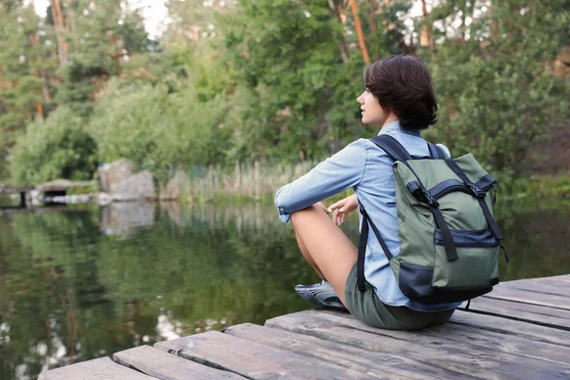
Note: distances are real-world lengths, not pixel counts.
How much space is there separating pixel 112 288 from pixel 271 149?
40.2ft

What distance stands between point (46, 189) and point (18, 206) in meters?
3.25

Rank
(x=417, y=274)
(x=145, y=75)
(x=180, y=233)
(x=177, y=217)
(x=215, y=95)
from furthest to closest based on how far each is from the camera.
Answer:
1. (x=145, y=75)
2. (x=215, y=95)
3. (x=177, y=217)
4. (x=180, y=233)
5. (x=417, y=274)

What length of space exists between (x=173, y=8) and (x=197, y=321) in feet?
120

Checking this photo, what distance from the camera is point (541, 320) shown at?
2584mm

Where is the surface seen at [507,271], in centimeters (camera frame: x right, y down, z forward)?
(215, 79, 663)

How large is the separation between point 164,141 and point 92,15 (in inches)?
720

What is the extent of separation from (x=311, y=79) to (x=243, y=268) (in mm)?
10109

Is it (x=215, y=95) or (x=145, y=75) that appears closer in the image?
(x=215, y=95)

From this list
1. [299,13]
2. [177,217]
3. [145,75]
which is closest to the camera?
[177,217]

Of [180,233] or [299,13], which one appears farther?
[299,13]

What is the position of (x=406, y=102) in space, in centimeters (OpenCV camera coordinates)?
(42, -30, 235)

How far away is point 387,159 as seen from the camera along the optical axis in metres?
2.31

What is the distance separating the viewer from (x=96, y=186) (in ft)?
81.7

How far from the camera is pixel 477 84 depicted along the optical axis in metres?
14.6

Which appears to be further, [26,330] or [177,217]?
[177,217]

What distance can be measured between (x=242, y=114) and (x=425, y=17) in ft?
18.5

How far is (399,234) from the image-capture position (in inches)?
86.1

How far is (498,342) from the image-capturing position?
2291 mm

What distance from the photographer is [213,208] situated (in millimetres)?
16076

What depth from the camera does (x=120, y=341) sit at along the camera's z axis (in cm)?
486

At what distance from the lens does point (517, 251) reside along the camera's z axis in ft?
25.4

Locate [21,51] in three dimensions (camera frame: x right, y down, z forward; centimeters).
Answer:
(-1468, -771, 3806)
